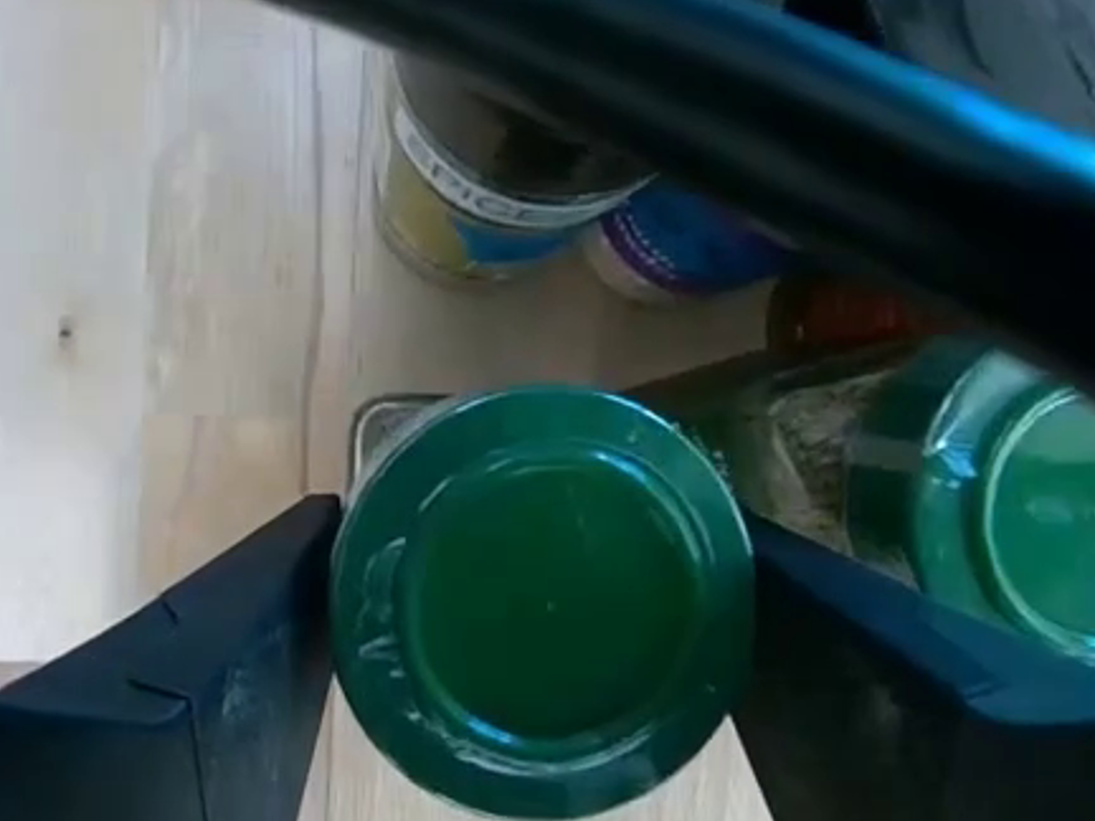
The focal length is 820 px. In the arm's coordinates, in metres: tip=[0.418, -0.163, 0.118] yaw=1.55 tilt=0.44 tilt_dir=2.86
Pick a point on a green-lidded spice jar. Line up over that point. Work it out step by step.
Green-lidded spice jar: at (543, 594)
Spot straight below the gripper: (515, 525)
Offset right in the image: about -0.004 m
Offset up in the image: about -0.004 m
Image right, in the arm's axes = (cos(yaw), sin(yaw)) = (cos(1.55), sin(1.55)) = (0.021, 1.000)
Image up, in the arm's axes = (-sin(yaw), cos(yaw)) = (-1.000, 0.021)
Move = offset right * image right + offset up * image up = -0.004 * (0.021, 1.000) + (-0.004) * (-1.000, 0.021) = (0.004, -0.004) m
Target = tip + move = (0.418, -0.163) + (0.004, -0.004) = (0.422, -0.167) m
Length of the move = sqrt(0.004^2 + (-0.004)^2) = 0.006 m
Already lined up (within 0.02 m)? 0.006 < 0.02, so yes
